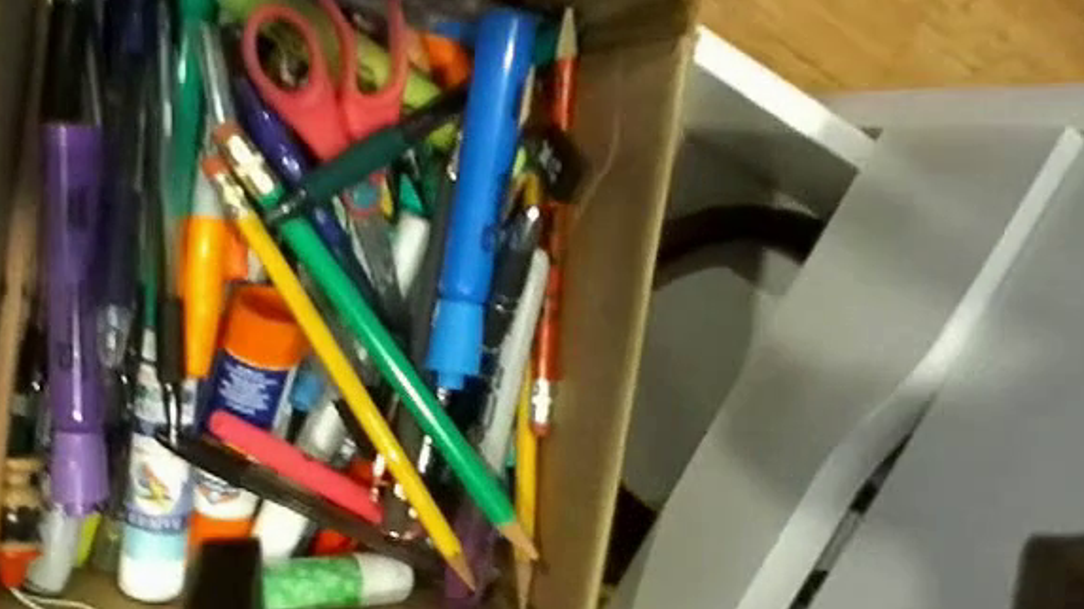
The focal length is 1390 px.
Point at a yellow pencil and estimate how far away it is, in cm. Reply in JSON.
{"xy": [212, 163], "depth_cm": 43.9}
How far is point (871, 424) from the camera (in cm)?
42.9
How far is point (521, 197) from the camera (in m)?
0.456
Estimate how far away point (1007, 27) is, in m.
1.000
